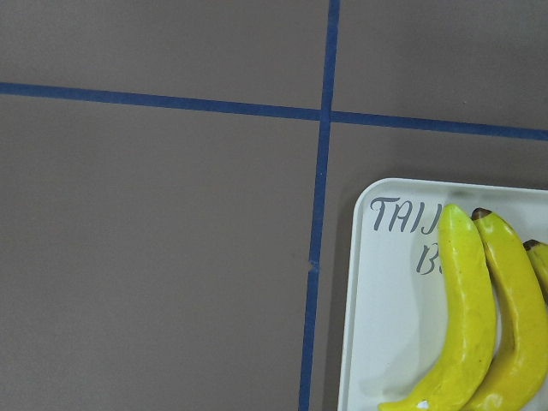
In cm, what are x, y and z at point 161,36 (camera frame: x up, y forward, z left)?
(14.9, 34.6, 9.8)

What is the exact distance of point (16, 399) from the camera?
0.351 meters

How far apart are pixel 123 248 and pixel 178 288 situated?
0.059m

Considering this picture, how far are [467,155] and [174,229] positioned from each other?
0.904 ft

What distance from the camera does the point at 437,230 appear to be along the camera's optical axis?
36.8cm

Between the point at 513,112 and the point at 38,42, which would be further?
the point at 513,112

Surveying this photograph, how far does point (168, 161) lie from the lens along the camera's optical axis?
0.351 metres

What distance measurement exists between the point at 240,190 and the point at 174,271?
9.3cm

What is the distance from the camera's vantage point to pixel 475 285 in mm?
340

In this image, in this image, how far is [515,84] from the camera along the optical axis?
36.6cm

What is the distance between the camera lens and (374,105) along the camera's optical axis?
35.9 cm

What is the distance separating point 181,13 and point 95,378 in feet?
1.089

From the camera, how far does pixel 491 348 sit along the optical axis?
0.346 metres

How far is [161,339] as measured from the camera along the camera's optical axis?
0.356m

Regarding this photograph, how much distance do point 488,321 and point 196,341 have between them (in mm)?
256

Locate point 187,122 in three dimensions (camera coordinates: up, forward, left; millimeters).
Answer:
(76, 350, 77)

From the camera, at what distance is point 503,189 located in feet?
1.186

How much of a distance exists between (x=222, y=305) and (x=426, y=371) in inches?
7.97

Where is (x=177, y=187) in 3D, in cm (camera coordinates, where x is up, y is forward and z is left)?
(1.8, 35.2, 8.6)
